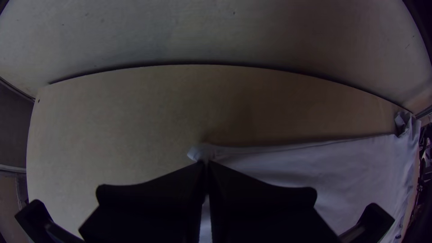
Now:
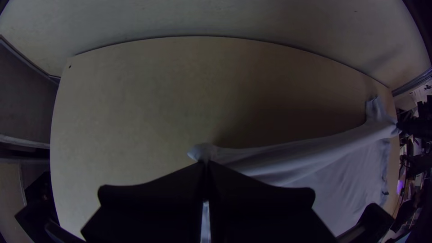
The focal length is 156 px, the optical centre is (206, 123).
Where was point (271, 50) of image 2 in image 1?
[311, 86]
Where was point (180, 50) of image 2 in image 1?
[159, 91]
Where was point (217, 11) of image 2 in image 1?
[225, 17]
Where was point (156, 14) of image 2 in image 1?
[120, 28]
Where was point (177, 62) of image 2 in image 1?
[152, 115]
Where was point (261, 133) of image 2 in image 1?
hidden
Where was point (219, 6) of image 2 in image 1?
[229, 5]
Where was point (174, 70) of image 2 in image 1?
[147, 132]
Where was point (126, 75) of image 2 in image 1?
[84, 132]
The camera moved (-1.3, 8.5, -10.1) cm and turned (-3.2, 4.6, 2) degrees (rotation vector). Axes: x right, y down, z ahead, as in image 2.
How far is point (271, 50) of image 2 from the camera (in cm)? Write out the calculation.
In image 1: (311, 86)
Lens distortion: too large to triangulate
Depth by eye ≈ 25.9 cm
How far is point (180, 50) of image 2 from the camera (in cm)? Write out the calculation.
In image 1: (159, 91)
Lens distortion: too large to triangulate
Depth by eye ≈ 23.8 cm
